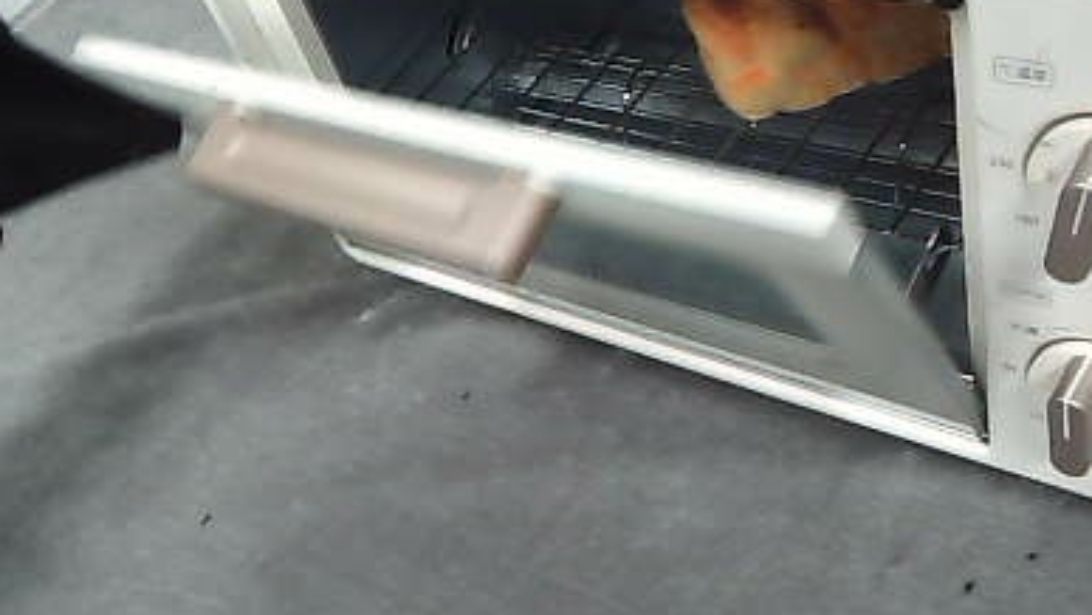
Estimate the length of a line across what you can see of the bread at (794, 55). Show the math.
Actual size ≈ 6.7 cm
Edge pixels: (695, 47), (929, 66)
Size in pixels = √((929 − 695)² + (66 − 47)²) = 235 px
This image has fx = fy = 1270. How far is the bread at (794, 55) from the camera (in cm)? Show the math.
Distance from the camera = focal length × actual size / size in pixels = 1270 × 6.7 / 235 = 36.2 cm
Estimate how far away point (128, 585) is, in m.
0.53
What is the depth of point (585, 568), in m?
0.46
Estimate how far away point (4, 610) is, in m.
0.54
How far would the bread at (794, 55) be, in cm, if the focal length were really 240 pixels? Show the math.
Distance from the camera = focal length × actual size / size in pixels = 240 × 6.7 / 235 = 6.8 cm
